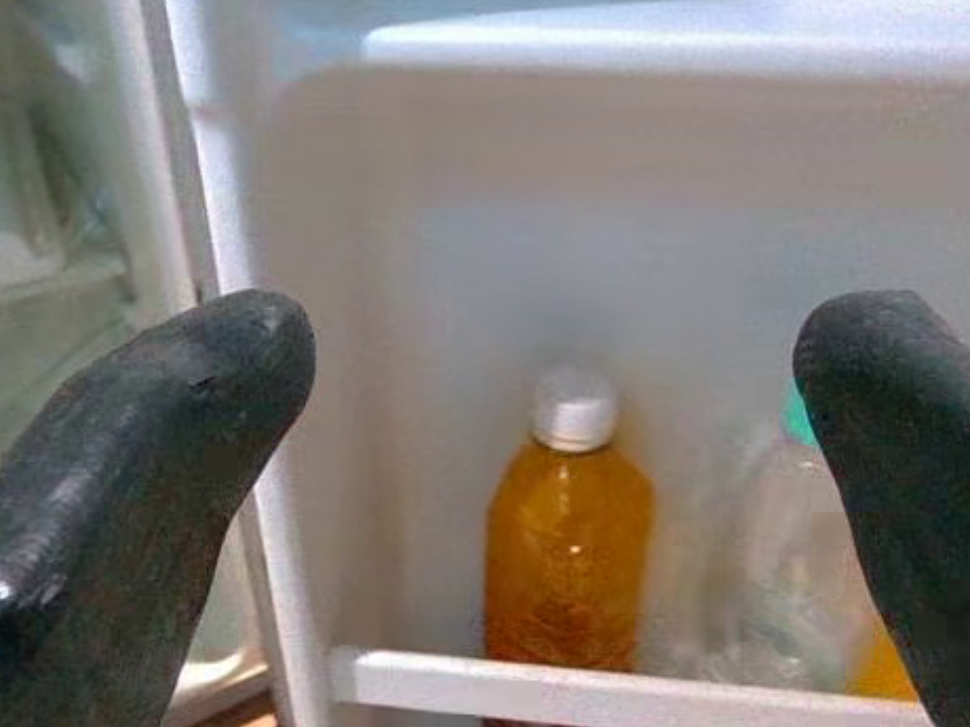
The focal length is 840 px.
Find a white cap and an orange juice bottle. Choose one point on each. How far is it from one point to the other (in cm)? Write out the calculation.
White cap: at (574, 416), depth ~ 28.0 cm
Orange juice bottle: at (570, 515), depth ~ 28.9 cm
Gap in the image plane ~ 3.5 cm
Depth gap = 28.9 - 28.0 = 0.9 cm
Distance = sqrt(gap in the image plane**2 + depth gap**2) = sqrt(3.5**2 + 0.9**2) = 3.6 cm
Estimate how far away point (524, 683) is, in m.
0.28
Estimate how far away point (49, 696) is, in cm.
5.7
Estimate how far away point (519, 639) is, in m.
0.31
